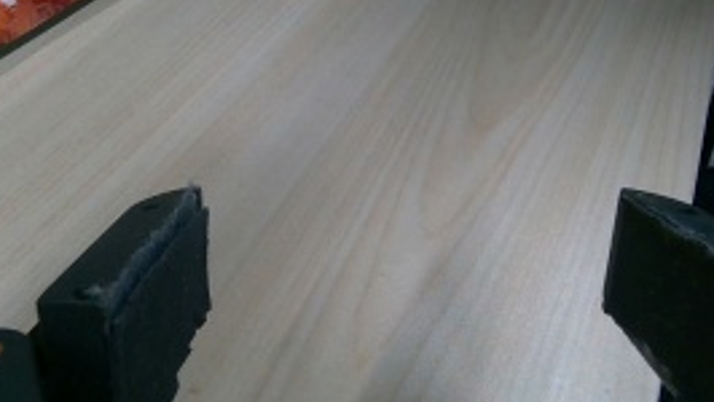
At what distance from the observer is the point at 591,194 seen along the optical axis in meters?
0.175

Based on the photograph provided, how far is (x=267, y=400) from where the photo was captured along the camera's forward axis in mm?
129

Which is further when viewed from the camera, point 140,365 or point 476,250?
point 476,250

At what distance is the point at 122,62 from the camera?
0.172 m

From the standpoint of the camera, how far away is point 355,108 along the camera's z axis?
0.583 ft

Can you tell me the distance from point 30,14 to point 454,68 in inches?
5.17

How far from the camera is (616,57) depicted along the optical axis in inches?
8.36

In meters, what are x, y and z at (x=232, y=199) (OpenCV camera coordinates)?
(-0.033, 0.000, 0.154)

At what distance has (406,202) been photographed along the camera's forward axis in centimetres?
16.3

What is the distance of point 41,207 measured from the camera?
144mm

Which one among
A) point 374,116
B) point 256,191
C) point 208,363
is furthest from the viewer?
point 374,116

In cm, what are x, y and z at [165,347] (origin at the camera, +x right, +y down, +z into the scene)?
(-2.6, 2.0, 8.0)

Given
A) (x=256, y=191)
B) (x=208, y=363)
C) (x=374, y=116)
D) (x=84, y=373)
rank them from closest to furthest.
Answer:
(x=84, y=373)
(x=208, y=363)
(x=256, y=191)
(x=374, y=116)

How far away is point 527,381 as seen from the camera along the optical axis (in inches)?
5.55

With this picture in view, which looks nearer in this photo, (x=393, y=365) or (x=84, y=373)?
(x=84, y=373)

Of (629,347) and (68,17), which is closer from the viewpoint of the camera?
(629,347)

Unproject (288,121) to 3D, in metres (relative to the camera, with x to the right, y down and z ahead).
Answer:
(-0.020, -0.023, 0.171)

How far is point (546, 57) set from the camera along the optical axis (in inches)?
8.09

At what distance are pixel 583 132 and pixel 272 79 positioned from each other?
10.2 centimetres

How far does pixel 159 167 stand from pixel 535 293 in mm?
105

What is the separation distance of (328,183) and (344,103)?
0.030 metres

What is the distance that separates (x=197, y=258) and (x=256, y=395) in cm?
5.0

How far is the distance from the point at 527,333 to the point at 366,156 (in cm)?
6.5
